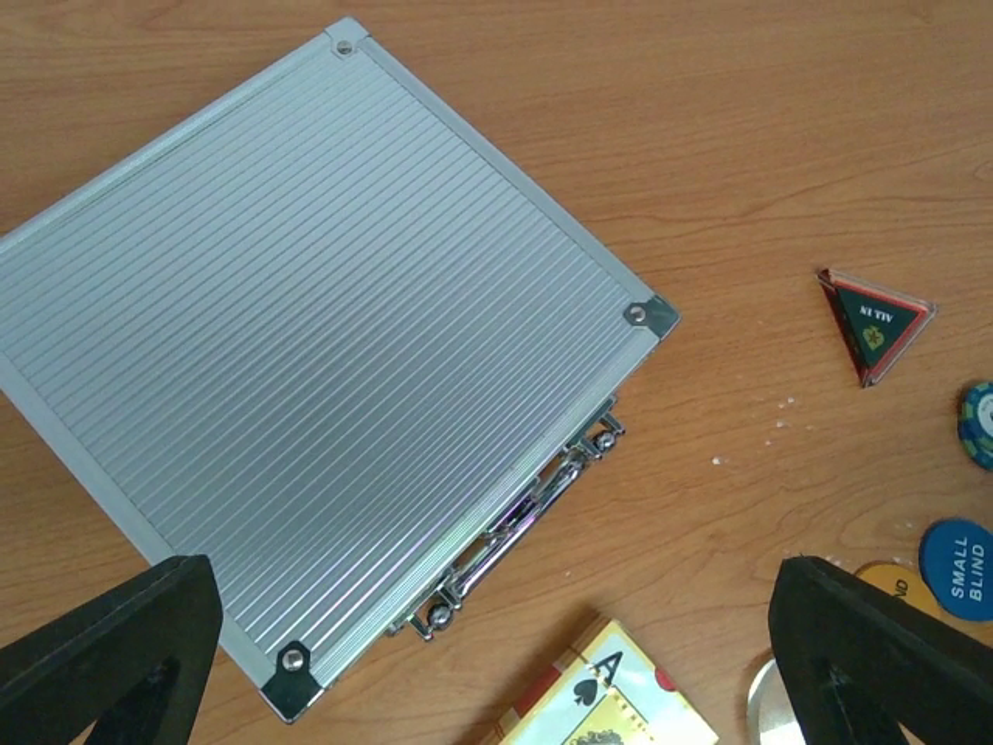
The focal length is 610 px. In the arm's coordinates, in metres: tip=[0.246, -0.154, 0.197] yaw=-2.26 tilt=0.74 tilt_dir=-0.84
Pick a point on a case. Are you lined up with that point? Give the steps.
Case: at (311, 357)
Going straight down, the gripper lands at: (447, 577)
Gap right in the image ~ -0.052 m
Gap up in the image ~ 0.077 m
Image right, in the arm's axes = (cos(yaw), sin(yaw)) = (cos(-2.26), sin(-2.26)) = (-0.636, -0.772)
Image up, in the arm's axes = (-sin(yaw), cos(yaw)) = (0.772, -0.636)
Move = gap right * image right + gap up * image up = -0.052 * (-0.636, -0.772) + 0.077 * (0.772, -0.636) = (0.093, -0.009) m
Target = tip + move = (0.246, -0.154) + (0.093, -0.009) = (0.339, -0.163) m
Length of the move = sqrt(0.093**2 + (-0.009)**2) = 0.093 m
Lined up (within 0.02 m)? 0.093 >= 0.02, so no
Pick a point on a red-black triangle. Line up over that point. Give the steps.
Red-black triangle: at (874, 322)
Going straight down, the gripper lands at: (447, 577)
Gap right in the image ~ 0.235 m
Gap up in the image ~ 0.131 m
Image right, in the arm's axes = (cos(yaw), sin(yaw)) = (cos(-2.26), sin(-2.26)) = (-0.636, -0.772)
Image up, in the arm's axes = (-sin(yaw), cos(yaw)) = (0.772, -0.636)
Move = gap right * image right + gap up * image up = 0.235 * (-0.636, -0.772) + 0.131 * (0.772, -0.636) = (-0.048, -0.265) m
Target = tip + move = (0.246, -0.154) + (-0.048, -0.265) = (0.198, -0.419) m
Length of the move = sqrt((-0.048)**2 + (-0.265)**2) = 0.269 m
Already lined up (within 0.02 m)? 0.269 >= 0.02, so no
